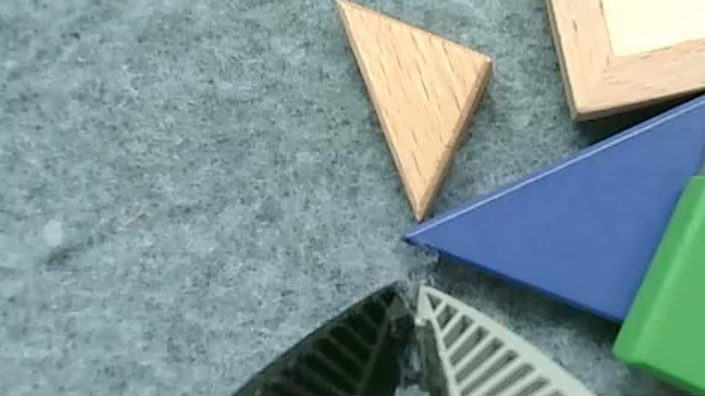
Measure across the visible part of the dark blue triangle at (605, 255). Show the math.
True span ≈ 2.9 cm
Edges: (562, 161), (629, 307)
Apparent span = sqrt((629 - 562)^2 + (307 - 161)^2) = 161 px
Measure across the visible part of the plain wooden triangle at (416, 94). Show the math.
True span ≈ 2.5 cm
Edges: (374, 110), (492, 66)
Apparent span = sqrt((492 - 374)^2 + (110 - 66)^2) = 126 px
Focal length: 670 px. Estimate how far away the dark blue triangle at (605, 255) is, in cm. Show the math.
Depth = focal length * true span / apparent span = 670 * 2.9 / 161 = 12.1 cm
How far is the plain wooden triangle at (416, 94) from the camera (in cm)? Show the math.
Depth = focal length * true span / apparent span = 670 * 2.5 / 126 = 13.3 cm
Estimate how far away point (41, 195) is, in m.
0.145
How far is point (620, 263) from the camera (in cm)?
12.5
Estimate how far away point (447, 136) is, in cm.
13.1
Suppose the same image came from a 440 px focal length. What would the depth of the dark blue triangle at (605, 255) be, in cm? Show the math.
Depth = focal length * true span / apparent span = 440 * 2.9 / 161 = 7.9 cm
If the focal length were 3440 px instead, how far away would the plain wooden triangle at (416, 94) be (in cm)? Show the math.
Depth = focal length * true span / apparent span = 3440 * 2.5 / 126 = 68.3 cm
